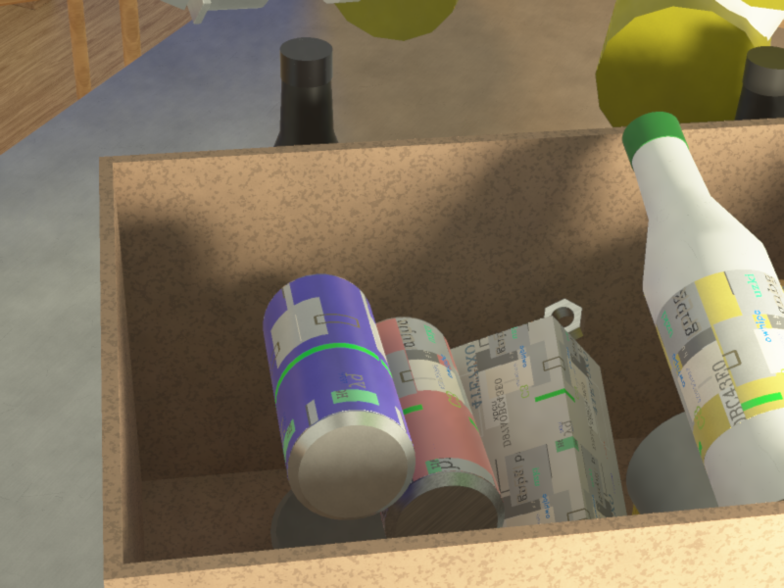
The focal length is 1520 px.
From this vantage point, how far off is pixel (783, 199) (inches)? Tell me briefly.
33.8 in.

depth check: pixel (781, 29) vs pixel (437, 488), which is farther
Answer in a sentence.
Pixel (781, 29) is farther.

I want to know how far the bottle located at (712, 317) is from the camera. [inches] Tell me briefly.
About 26.4 in from the camera.

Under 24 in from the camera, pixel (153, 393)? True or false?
False

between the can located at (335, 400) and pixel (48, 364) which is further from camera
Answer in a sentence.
Pixel (48, 364), it's more distant.

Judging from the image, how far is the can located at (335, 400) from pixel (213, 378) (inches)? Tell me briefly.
Straight line: 10.1 in.

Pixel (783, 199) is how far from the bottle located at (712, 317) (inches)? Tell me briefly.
~8.3 in

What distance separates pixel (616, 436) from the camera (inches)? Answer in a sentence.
I'd estimate 37.1 in.

